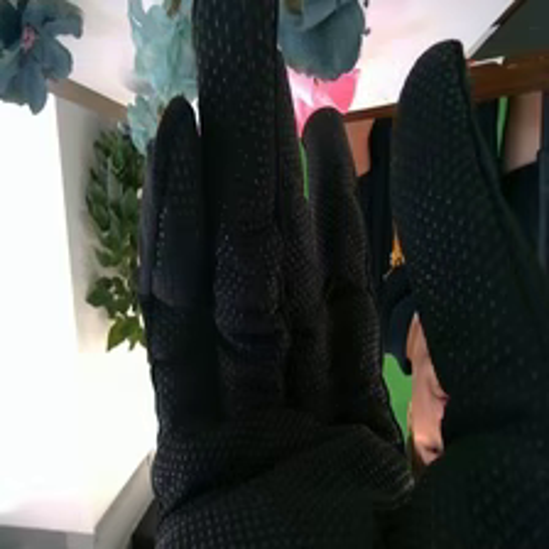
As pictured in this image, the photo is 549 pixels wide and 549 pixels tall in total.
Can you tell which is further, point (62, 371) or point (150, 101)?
point (62, 371)

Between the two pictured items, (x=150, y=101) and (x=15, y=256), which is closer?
(x=150, y=101)

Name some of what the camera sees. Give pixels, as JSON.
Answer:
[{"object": "pink flower", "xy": [322, 96]}]

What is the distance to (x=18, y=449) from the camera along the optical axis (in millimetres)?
2565

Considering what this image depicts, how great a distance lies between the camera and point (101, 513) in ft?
9.099

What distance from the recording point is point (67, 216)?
7.860ft

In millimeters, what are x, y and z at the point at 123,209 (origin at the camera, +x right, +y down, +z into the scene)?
(-1493, -347, 2685)

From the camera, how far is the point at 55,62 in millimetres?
150

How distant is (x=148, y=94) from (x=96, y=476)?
10.676 ft

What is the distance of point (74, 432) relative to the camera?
2543mm

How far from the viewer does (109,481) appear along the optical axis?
2873 mm

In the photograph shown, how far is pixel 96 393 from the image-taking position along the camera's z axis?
271.2cm

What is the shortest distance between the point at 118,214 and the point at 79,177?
0.356 metres

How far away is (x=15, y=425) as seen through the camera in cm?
255.0

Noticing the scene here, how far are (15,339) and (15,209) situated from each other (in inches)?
26.12

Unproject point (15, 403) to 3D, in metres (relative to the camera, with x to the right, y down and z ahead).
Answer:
(-2.407, 0.676, 2.537)

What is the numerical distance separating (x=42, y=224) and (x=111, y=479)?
157.5 cm
